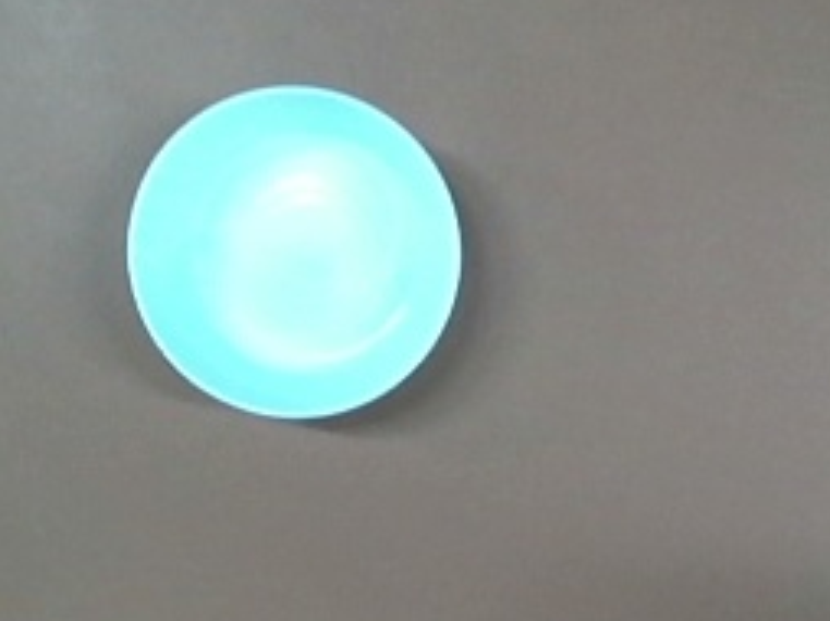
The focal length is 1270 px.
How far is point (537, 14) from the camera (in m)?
0.497
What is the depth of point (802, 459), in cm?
51.6
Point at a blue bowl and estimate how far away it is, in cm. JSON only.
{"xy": [292, 250], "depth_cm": 49.0}
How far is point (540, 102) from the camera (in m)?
0.500
